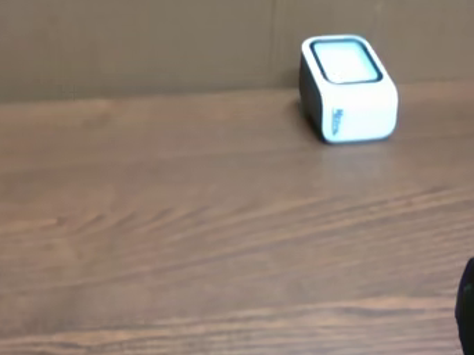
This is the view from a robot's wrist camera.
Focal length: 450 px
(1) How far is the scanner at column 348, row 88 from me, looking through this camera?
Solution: 19.7 in
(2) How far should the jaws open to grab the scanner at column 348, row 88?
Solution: 4.4 in
